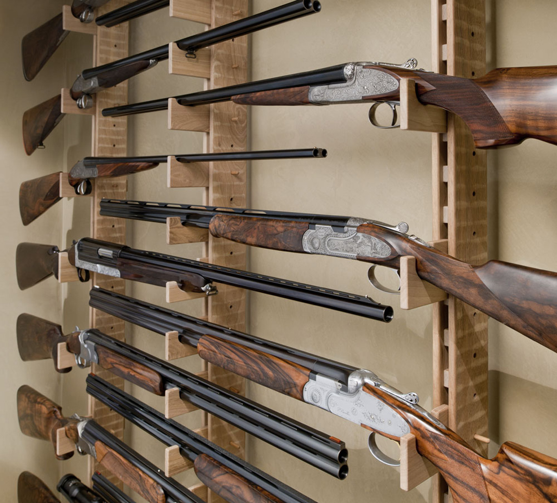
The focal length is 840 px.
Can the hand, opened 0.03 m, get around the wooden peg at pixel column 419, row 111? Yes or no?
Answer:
no
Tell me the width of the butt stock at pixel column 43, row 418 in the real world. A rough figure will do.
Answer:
0.1 m
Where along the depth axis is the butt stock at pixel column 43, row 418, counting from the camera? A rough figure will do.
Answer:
Close to 2.2 m.
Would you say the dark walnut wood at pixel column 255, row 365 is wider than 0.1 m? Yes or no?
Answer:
no
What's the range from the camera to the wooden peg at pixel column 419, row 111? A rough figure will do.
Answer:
The camera is 1.2 m from the wooden peg at pixel column 419, row 111.
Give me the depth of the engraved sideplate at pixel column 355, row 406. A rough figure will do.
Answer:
The depth is 1.3 m.
